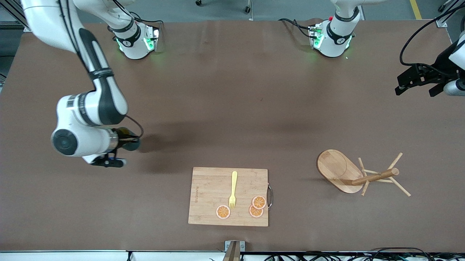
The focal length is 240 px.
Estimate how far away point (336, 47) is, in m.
1.21
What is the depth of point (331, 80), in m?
1.23
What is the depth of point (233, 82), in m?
1.23
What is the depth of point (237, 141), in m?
1.12
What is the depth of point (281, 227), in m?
0.98
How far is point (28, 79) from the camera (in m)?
1.26
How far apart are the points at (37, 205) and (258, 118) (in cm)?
104.2
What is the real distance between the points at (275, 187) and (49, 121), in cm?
112.8
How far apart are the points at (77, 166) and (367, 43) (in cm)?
159.1
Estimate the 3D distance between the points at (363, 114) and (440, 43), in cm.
64.9
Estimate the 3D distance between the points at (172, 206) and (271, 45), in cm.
96.1
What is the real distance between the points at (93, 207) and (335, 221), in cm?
102.1
